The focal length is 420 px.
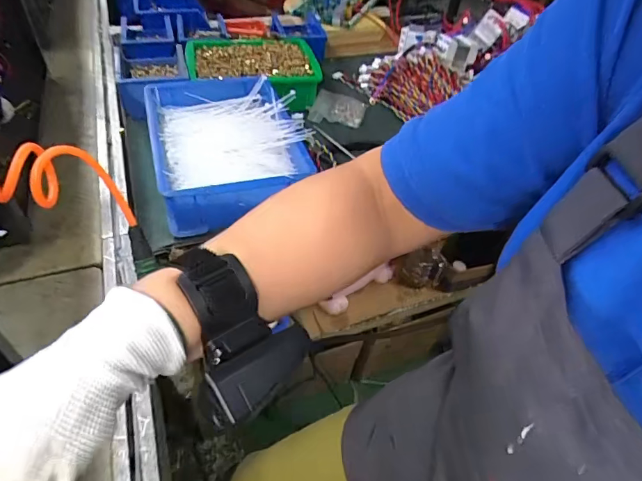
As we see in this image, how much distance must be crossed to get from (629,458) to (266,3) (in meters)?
2.453

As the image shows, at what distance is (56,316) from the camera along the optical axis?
498 mm

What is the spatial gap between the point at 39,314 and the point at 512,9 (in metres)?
1.145

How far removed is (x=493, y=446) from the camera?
23.5cm

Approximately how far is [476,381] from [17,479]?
23.4cm

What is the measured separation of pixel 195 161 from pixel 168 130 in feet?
0.298

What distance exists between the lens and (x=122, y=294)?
0.219 m

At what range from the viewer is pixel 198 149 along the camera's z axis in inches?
24.63

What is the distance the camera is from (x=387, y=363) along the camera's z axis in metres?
1.286

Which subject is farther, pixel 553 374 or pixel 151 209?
pixel 151 209

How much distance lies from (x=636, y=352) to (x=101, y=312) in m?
0.258

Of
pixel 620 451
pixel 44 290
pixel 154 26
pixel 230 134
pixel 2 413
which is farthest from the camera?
pixel 154 26

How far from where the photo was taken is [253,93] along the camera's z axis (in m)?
0.735

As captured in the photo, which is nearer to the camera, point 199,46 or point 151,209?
point 151,209

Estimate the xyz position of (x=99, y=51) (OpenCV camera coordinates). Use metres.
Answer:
(-0.546, -0.466, 1.048)

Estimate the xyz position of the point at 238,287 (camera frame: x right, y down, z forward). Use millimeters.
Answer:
(-46, 26, 237)

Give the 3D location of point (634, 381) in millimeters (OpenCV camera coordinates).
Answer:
(144, 65, 196)

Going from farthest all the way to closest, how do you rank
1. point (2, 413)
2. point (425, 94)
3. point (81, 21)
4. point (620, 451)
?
point (81, 21) > point (425, 94) > point (2, 413) > point (620, 451)

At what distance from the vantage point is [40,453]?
172mm

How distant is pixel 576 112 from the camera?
217 mm

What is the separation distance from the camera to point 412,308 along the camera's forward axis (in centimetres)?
102.2

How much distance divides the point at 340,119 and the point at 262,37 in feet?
0.846

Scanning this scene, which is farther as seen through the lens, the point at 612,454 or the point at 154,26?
the point at 154,26
